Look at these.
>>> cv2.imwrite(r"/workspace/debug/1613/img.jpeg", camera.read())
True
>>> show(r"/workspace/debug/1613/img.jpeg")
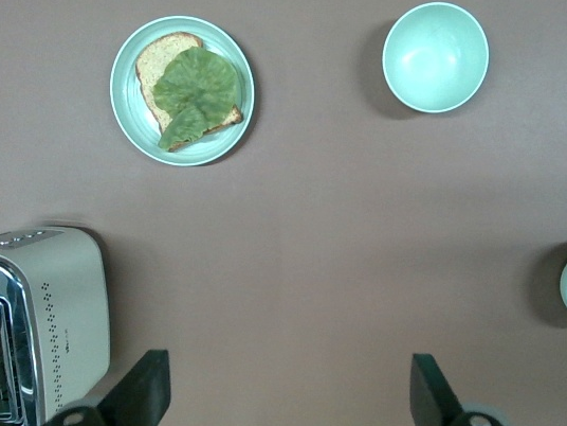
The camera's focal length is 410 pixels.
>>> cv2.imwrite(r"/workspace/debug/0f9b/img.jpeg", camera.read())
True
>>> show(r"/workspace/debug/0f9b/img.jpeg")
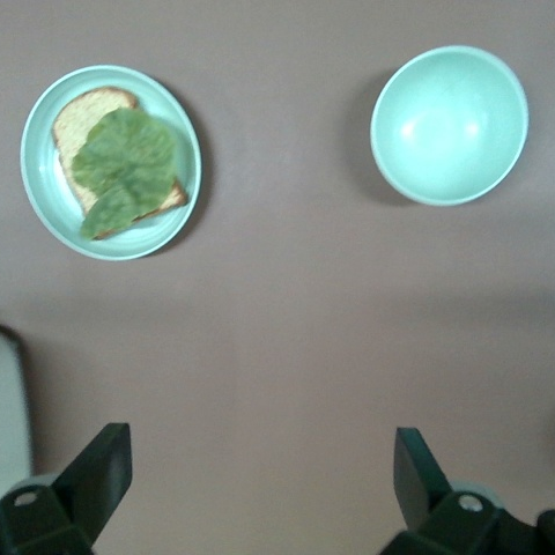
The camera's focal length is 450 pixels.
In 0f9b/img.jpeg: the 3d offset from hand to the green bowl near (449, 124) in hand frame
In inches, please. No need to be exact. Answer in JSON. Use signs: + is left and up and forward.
{"left_in": -7, "up_in": 8, "forward_in": 12}
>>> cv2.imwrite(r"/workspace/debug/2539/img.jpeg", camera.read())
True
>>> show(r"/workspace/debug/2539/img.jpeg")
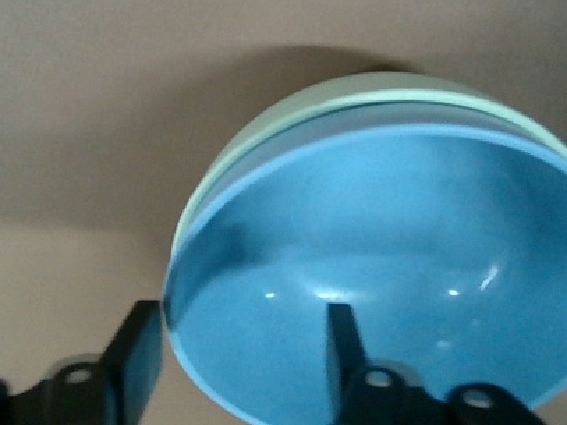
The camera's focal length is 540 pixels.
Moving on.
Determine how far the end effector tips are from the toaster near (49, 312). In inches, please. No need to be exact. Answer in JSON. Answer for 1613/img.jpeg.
{"estimate_in": 18}
